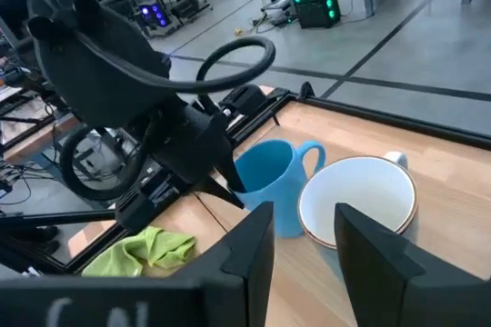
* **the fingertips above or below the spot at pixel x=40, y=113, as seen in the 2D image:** below
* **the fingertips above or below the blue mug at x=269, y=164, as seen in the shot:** below
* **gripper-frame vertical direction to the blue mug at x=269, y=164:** down
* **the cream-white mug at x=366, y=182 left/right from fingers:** right: 59mm
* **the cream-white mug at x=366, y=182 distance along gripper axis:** 124mm
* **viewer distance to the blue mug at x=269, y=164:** 378mm
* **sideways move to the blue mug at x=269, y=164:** left: 26mm
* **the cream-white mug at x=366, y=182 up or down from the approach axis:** down
